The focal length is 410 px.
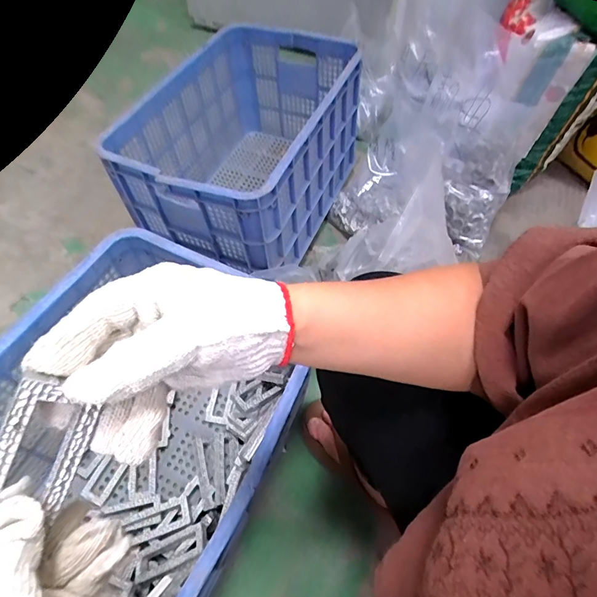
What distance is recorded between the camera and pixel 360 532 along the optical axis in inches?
26.44

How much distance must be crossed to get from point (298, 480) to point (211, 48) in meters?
0.867

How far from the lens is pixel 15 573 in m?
0.200

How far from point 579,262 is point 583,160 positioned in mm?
1145

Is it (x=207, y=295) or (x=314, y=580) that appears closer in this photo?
(x=207, y=295)

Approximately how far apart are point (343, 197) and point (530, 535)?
34.78 inches

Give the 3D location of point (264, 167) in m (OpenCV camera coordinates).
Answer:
(-0.087, -0.340, 1.053)

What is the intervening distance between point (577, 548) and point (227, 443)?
0.619 metres

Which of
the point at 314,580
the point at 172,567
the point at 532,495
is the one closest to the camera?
the point at 532,495

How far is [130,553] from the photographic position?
23.78 inches

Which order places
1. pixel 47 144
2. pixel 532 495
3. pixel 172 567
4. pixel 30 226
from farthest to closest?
pixel 47 144 > pixel 30 226 > pixel 172 567 > pixel 532 495

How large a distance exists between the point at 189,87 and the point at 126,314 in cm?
77.3

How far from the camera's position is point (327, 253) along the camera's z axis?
37.10 inches

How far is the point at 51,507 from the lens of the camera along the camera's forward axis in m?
0.225

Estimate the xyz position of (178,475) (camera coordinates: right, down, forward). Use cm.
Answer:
(-20.3, 29.9, 68.8)

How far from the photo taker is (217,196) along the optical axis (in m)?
0.628

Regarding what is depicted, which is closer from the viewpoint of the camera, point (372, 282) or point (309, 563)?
point (372, 282)

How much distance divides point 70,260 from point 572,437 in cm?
96.3

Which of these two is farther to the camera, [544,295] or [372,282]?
[372,282]

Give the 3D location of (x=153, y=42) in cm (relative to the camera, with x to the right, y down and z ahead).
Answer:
(-45.8, -80.8, 128.4)

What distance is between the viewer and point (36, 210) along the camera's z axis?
3.205 feet

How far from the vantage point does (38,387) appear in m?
0.209

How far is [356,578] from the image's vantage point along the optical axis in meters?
0.642
